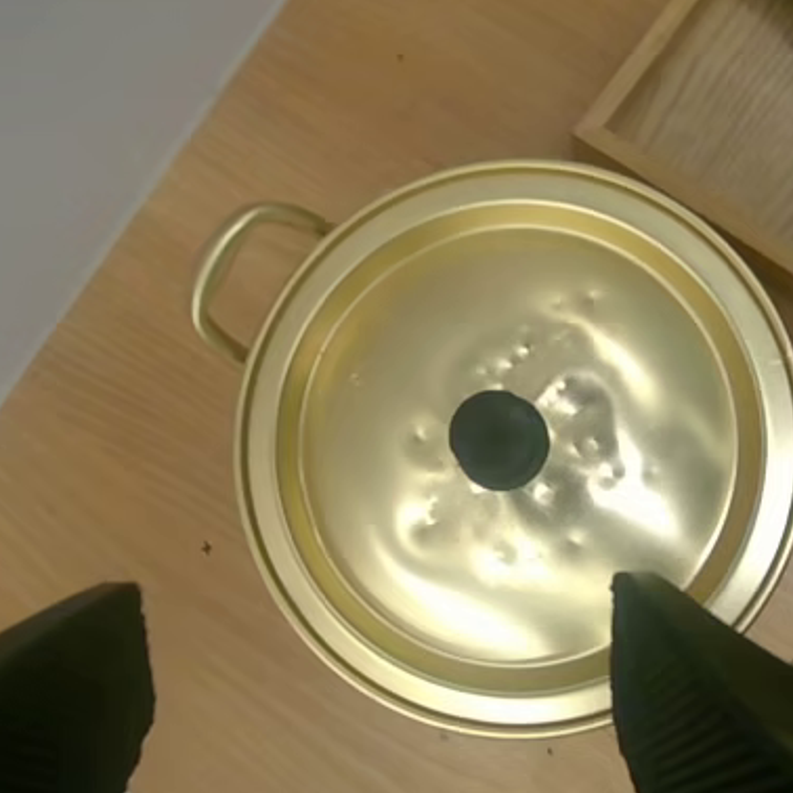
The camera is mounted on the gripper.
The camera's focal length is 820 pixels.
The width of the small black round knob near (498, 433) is 26mm.
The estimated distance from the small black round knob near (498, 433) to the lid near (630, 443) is 44mm.
